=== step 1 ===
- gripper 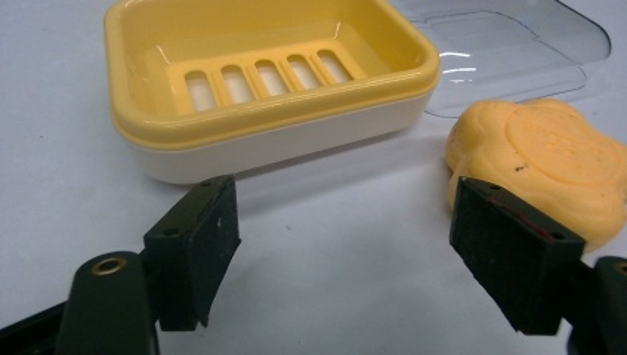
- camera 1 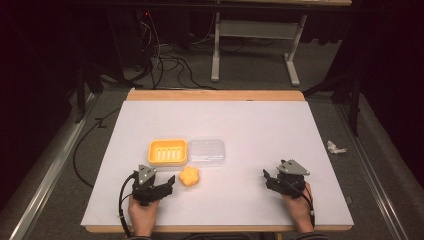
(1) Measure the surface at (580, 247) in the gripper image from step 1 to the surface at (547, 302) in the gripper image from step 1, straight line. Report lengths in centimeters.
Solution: 1.5
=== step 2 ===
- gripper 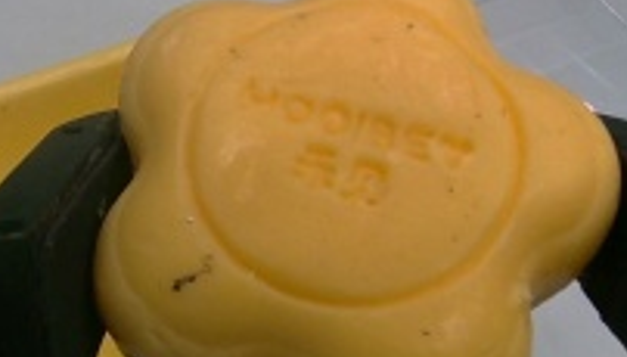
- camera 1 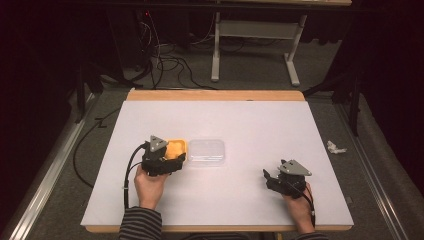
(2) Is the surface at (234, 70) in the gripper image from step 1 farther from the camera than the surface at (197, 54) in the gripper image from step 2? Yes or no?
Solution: yes
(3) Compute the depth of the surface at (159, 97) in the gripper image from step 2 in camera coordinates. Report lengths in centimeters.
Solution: 8.4
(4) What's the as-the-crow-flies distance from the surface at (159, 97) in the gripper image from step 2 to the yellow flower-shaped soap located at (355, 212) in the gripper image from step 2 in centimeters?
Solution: 2.9
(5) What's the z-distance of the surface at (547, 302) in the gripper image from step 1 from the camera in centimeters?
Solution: 7.6
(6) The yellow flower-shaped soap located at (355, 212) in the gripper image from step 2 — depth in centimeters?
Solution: 7.9
